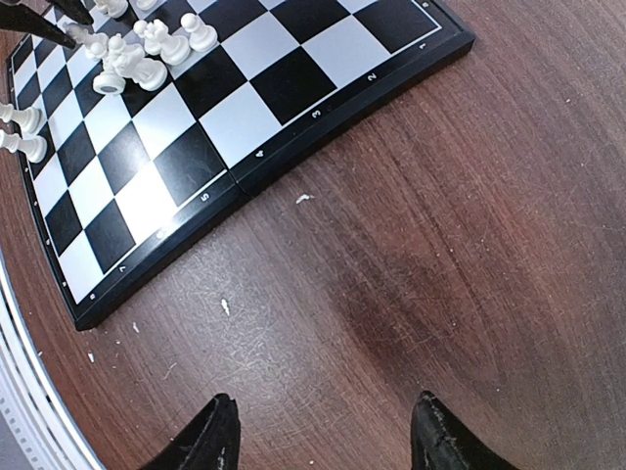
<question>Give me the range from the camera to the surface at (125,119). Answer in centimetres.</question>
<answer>Around 16.0 cm.</answer>
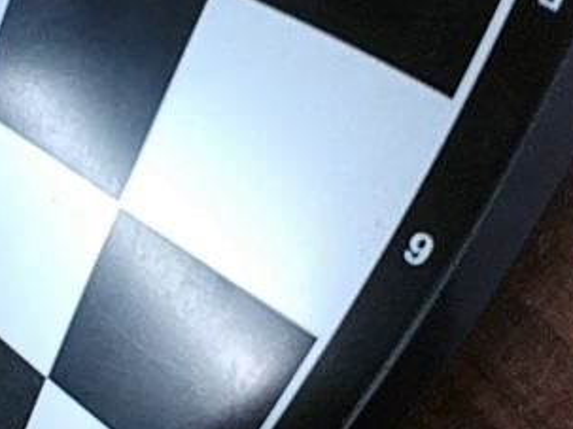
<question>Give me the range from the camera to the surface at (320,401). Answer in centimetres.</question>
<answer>Around 7.8 cm.</answer>
